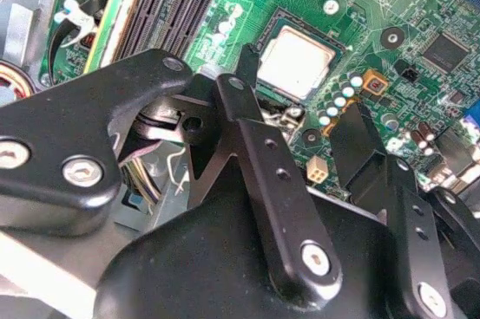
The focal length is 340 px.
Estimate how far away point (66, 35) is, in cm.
17.3
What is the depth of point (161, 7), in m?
0.17
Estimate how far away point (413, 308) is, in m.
0.06
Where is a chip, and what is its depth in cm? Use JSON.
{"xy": [444, 54], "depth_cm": 18.1}
